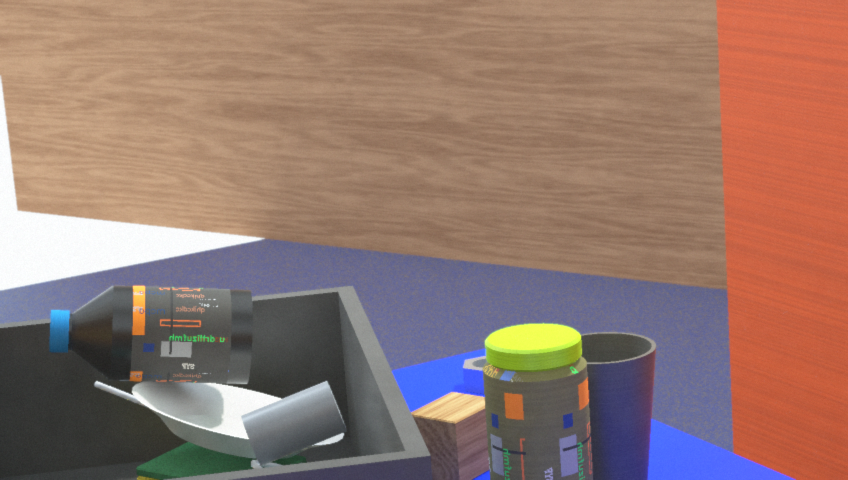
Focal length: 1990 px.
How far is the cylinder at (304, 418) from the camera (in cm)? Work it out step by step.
True span ≈ 6.0 cm
Edge pixels: (250, 441), (336, 406)
Span in the image = √((336 - 250)² + (441 - 406)²) = 93 px
Depth = focal length · true span / span in the image = 1990 · 6.0 / 93 = 128.4 cm
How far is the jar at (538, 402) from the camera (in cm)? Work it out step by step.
True span ≈ 6.7 cm
Edge pixels: (485, 406), (588, 400)
Span in the image = √((588 - 485)² + (406 - 400)²) = 103 px
Depth = focal length · true span / span in the image = 1990 · 6.7 / 103 = 129.4 cm
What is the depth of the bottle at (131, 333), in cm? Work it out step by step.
True span ≈ 14.1 cm
Edge pixels: (50, 331), (251, 337)
Span in the image = √((251 - 50)² + (337 - 331)²) = 201 px
Depth = focal length · true span / span in the image = 1990 · 14.1 / 201 = 139.6 cm
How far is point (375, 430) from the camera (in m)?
1.33
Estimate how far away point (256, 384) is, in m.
1.52
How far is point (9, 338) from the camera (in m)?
1.49
